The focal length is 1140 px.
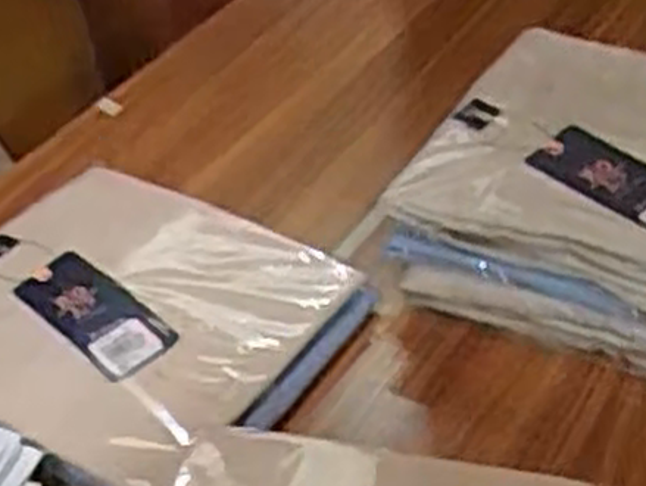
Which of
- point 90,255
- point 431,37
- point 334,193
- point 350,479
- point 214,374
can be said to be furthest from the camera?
point 431,37

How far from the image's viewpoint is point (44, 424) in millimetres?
639

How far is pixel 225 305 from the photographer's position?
69.8cm

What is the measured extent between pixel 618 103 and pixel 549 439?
220 mm

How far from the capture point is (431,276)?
2.303 feet

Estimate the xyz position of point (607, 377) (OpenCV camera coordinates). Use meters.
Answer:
(0.169, 0.080, 0.671)

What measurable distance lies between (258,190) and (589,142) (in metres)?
0.28

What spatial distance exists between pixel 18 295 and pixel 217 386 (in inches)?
6.27

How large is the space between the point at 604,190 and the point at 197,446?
0.888ft

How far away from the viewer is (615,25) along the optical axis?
1.01 m

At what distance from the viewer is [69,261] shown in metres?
0.74

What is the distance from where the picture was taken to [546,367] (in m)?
0.68

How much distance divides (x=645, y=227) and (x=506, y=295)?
97 mm

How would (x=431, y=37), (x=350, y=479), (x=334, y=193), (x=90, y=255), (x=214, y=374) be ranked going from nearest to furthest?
(x=350, y=479) → (x=214, y=374) → (x=90, y=255) → (x=334, y=193) → (x=431, y=37)

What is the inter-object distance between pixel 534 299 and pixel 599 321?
41 millimetres

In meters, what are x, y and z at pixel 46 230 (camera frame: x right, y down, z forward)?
(-0.180, -0.008, 0.763)

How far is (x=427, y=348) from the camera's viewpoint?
28.07 inches

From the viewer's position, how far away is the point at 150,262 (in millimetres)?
716

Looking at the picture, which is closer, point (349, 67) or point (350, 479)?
point (350, 479)

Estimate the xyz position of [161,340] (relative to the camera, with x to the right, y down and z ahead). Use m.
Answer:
(-0.096, 0.058, 0.685)

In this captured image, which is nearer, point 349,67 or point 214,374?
point 214,374

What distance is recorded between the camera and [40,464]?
0.63 m

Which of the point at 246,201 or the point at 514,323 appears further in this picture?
the point at 246,201
